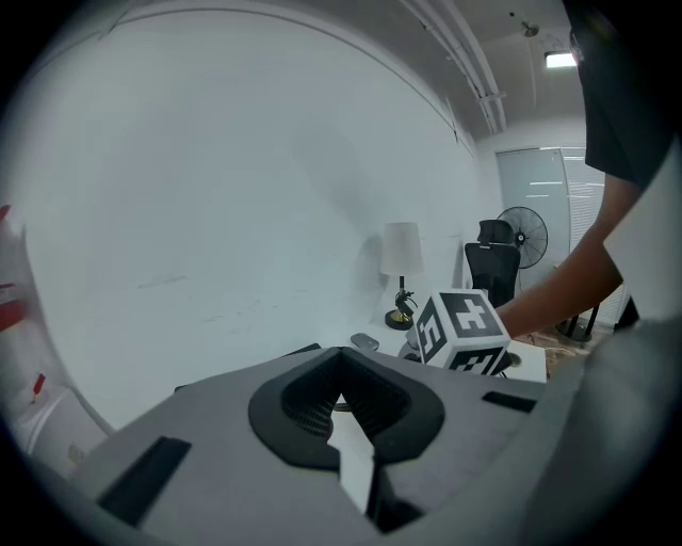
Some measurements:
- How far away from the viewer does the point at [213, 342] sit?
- 32.6 centimetres.
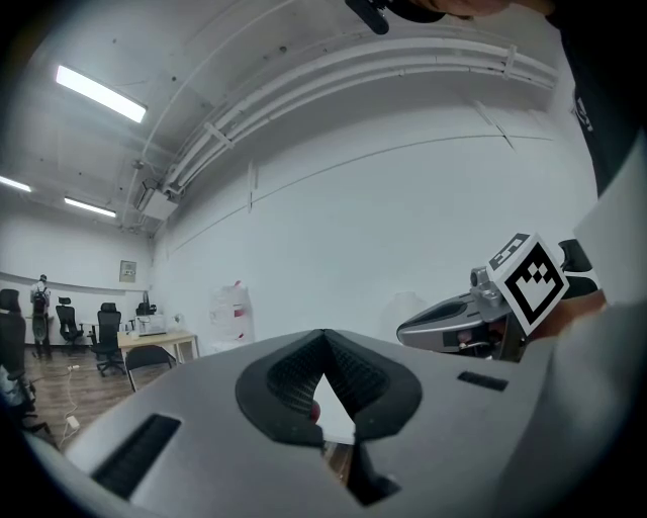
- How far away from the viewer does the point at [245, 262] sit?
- 136.0 centimetres.
